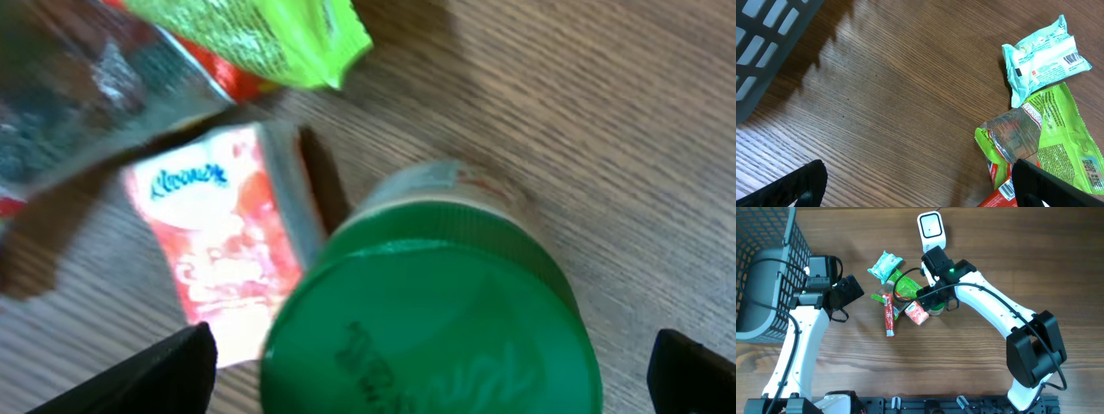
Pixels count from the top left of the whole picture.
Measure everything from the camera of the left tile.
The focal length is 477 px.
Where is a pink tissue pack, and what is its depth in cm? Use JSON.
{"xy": [218, 245], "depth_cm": 14.5}
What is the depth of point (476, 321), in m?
0.084
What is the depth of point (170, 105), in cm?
14.3
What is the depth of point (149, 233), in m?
0.180
